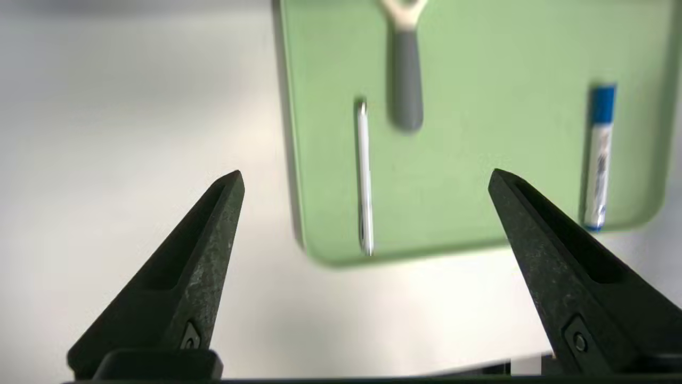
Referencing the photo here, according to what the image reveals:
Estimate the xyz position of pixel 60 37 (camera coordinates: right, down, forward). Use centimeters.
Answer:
(-21.2, -11.7, 26.1)

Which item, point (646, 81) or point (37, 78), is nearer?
point (37, 78)

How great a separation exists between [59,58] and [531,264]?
340 millimetres

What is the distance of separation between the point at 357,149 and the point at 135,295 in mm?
252

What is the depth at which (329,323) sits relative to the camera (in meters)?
0.34

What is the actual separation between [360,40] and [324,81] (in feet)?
0.15

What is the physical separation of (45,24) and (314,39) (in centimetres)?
20.3

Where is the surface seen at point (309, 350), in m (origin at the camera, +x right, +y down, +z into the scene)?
(-0.028, 0.160, 0.343)

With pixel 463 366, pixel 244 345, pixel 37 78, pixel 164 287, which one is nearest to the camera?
pixel 164 287

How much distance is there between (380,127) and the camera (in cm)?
30.8

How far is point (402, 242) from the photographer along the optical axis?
33.3 centimetres

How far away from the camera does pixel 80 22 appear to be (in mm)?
261

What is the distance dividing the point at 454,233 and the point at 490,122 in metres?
0.11

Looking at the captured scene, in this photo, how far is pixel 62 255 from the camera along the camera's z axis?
0.952ft

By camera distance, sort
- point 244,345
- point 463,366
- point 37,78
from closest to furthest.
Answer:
1. point 37,78
2. point 244,345
3. point 463,366

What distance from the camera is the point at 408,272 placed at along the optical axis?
342mm

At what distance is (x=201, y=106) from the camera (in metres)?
0.28

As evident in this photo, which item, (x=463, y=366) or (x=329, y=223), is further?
(x=463, y=366)

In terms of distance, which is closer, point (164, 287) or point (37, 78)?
point (164, 287)

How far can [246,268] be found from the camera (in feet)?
1.04

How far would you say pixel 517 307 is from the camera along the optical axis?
0.37 m

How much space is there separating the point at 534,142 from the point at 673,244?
220mm

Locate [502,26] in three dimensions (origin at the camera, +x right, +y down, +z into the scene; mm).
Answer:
(148, -147, 307)
